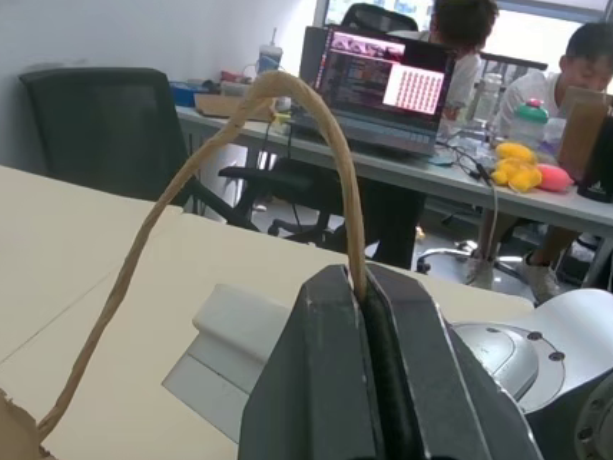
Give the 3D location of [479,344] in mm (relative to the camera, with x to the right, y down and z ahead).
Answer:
(69, 46, 229)

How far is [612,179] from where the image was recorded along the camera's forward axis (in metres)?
1.286

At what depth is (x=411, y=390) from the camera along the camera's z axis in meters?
0.064

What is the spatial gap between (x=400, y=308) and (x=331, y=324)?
0.034 feet

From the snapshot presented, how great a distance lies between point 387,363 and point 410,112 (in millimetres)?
1403

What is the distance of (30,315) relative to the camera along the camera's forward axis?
45.6cm

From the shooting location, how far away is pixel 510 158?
1278mm

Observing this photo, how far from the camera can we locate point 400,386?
0.213ft

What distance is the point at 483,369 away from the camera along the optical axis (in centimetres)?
7.0

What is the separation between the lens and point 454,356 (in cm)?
7.0

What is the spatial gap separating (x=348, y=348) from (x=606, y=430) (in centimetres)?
18.8

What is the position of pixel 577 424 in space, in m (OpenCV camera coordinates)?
(0.101, 0.073, 0.212)

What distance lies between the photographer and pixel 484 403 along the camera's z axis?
0.065 meters

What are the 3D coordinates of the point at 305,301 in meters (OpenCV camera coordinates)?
(0.000, 0.010, 0.077)

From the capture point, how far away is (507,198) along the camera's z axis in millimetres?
1188
